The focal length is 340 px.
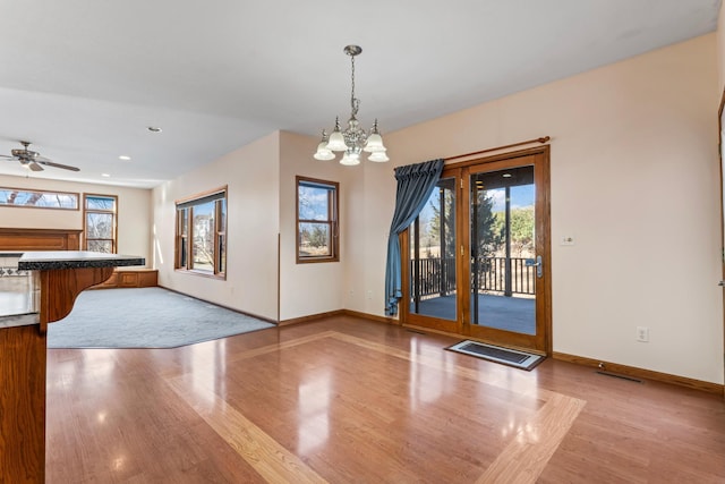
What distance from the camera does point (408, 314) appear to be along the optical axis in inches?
191

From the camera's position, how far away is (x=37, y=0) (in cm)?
228

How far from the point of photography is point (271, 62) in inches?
123

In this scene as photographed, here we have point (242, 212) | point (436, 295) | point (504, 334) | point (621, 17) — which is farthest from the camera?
point (242, 212)

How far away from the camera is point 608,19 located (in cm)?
256

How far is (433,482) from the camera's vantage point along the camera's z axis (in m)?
1.70

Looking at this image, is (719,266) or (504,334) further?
(504,334)

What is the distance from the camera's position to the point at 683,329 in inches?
111

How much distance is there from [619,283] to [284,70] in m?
3.67

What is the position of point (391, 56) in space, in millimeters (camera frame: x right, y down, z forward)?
(253, -1630, 3014)

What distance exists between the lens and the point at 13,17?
2451 mm

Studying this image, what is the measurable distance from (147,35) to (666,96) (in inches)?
169

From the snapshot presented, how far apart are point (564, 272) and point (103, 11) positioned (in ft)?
14.5

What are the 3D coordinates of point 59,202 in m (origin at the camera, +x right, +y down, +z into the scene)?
(-7.51, -0.98, 8.51)

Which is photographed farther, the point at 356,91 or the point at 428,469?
the point at 356,91

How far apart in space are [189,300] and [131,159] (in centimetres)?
292

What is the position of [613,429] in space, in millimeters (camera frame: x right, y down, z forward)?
(1594, 1187, 2182)

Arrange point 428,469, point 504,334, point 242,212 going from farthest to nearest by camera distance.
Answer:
point 242,212, point 504,334, point 428,469

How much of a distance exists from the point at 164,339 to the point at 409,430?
339 centimetres

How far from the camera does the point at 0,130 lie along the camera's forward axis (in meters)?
4.86

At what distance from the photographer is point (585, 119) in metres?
3.33

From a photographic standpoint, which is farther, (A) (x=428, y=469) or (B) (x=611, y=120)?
(B) (x=611, y=120)

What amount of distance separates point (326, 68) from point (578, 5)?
202 centimetres
